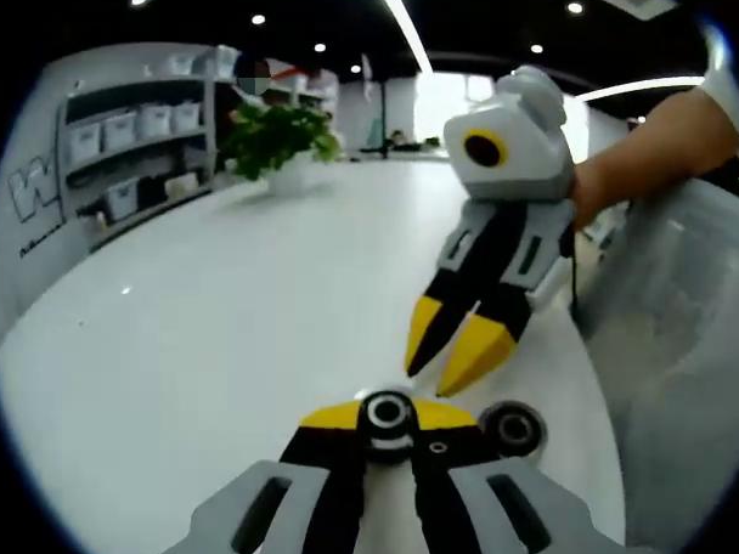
depth to the spot at pixel (216, 433): 117 mm
nearest to cam (the spot at pixel (528, 366)|the spot at pixel (197, 179)): the spot at pixel (528, 366)
camera depth of the spot at pixel (597, 315): 177 mm
estimated 3D distance, the spot at pixel (197, 179) to the spot at pixel (215, 143): 501 mm
line length the spot at pixel (597, 315) to the spot at pixel (312, 481): 270 mm
the spot at pixel (215, 143) depth value: 1823 mm
distance from camera to the spot at pixel (312, 481): 54 mm
distance camera to the spot at pixel (161, 243): 443 mm
